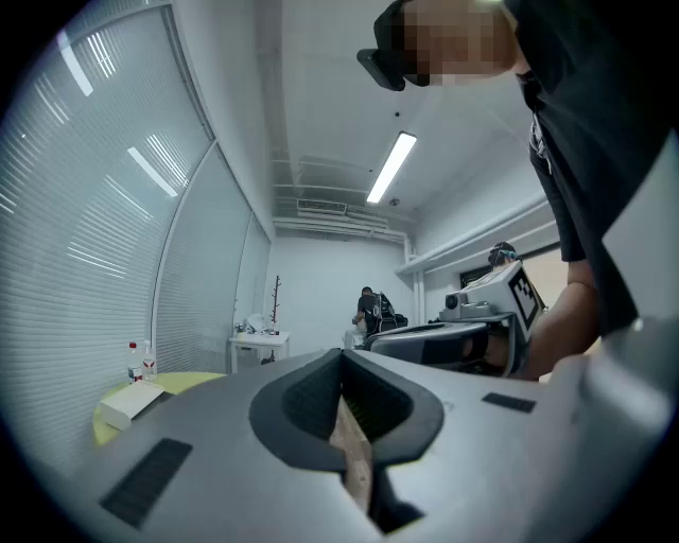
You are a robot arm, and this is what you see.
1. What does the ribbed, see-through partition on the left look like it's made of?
Ribbed glass or clear plastic
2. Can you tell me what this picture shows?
A fisheye view from a gripper holding a thin, wood-coloured piece in its dark jaws, with a person in black leaning over it in a white room.
3. Which one is more distant from the lens: the strip light at (x=390, y=167) or the surface at (x=343, y=254)?
surface at (x=343, y=254)
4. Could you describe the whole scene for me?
This is a bright white room with pipes along the walls and a translucent ribbed partition on the left. A person in a dark top leans in from the right beside a handheld device with a black-and-white marker, while other people are farther back. A yellow surface with bottles and a pale box is on the left, and a white table stands near the back.
